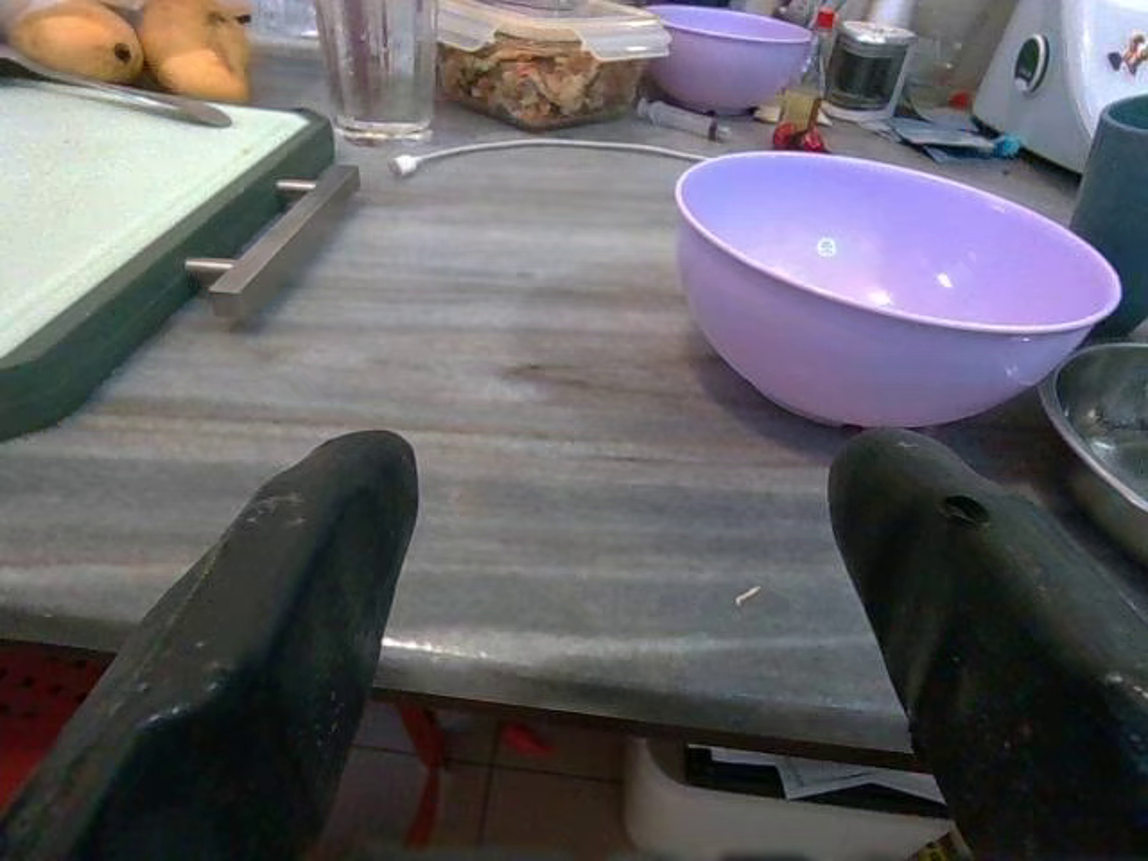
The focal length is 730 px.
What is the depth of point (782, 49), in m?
0.488
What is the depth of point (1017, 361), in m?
0.184
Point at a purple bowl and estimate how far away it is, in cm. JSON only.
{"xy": [892, 277], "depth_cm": 27.5}
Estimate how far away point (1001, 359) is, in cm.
18.2
